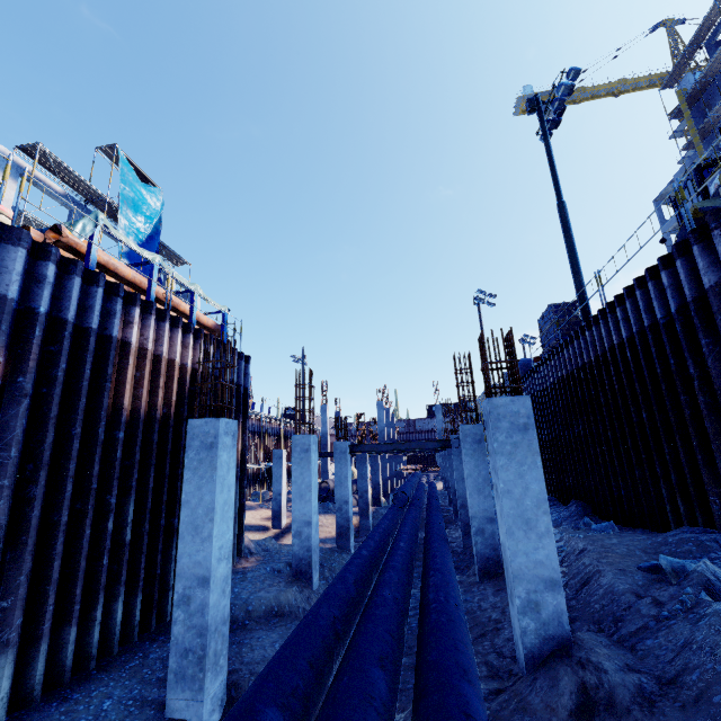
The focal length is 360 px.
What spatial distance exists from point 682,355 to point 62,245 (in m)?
13.5

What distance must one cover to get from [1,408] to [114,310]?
2.83m

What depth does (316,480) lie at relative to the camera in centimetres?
1097

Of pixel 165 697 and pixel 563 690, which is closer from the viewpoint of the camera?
pixel 563 690

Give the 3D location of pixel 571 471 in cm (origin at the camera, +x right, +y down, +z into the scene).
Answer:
(832, 437, 1420)

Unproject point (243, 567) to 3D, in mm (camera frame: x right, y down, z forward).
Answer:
(-3654, 6478, 11297)

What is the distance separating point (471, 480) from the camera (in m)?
9.79

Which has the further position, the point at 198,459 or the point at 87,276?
the point at 87,276

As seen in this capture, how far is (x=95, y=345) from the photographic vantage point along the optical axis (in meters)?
7.33

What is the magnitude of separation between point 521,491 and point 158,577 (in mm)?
8194

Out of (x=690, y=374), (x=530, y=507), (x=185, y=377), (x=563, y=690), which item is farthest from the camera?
(x=185, y=377)

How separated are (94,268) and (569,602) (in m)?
11.7

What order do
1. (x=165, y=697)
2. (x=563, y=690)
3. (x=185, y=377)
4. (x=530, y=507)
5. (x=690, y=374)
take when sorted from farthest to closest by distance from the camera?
(x=185, y=377) > (x=690, y=374) > (x=165, y=697) > (x=530, y=507) > (x=563, y=690)

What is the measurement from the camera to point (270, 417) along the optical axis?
31.8 m

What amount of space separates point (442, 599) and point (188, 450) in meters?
4.63

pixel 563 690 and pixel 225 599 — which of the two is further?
pixel 225 599

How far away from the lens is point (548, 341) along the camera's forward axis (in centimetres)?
1775

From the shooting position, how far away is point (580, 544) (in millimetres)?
8297

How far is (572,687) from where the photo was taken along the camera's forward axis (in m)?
3.94

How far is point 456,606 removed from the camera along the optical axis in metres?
5.16

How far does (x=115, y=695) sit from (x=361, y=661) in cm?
489

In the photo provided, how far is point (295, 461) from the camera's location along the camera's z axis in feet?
35.4

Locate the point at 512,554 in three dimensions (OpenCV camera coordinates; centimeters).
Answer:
(205, 263, 488)
